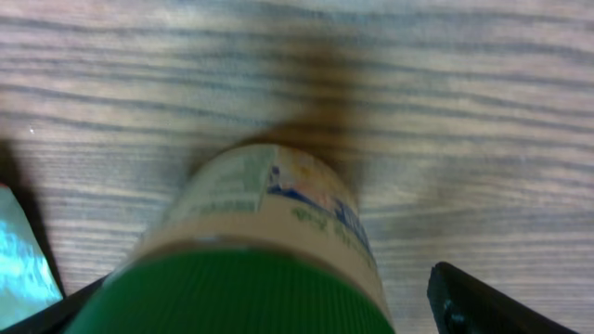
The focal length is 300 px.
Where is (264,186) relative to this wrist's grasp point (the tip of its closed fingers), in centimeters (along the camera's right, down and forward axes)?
(-0.7, -3.0, -1.9)

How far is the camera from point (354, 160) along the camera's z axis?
110 mm

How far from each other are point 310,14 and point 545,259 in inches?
5.31

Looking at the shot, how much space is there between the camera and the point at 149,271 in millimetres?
56

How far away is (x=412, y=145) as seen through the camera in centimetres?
10.7

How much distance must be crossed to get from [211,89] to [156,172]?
0.039 meters

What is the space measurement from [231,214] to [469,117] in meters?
0.087

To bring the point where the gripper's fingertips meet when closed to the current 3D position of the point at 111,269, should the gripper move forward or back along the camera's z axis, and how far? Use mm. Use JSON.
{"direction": "forward", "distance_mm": 37}

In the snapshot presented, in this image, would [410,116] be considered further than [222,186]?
Yes

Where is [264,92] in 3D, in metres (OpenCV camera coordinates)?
(-0.010, -0.025, 0.102)

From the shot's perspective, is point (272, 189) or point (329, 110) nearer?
point (272, 189)

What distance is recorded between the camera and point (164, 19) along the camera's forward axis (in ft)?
0.309

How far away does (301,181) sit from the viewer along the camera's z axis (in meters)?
0.084

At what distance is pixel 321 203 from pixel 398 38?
0.058m

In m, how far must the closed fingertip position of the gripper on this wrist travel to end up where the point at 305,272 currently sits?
0.041

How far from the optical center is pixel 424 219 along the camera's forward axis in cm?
11.8

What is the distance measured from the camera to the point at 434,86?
0.327 ft

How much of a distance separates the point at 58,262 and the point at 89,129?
6.7cm

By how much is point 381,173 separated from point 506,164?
4.5 centimetres

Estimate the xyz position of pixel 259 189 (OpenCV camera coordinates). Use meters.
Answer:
(-0.009, 0.006, 0.074)

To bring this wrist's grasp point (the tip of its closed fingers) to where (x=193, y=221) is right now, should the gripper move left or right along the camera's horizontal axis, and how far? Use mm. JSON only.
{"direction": "left", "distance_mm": 22}

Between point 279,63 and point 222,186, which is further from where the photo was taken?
point 279,63

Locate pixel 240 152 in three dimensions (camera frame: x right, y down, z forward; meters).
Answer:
(-0.018, -0.005, 0.103)

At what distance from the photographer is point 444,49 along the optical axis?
0.095 metres

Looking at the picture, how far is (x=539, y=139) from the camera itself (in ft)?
0.346
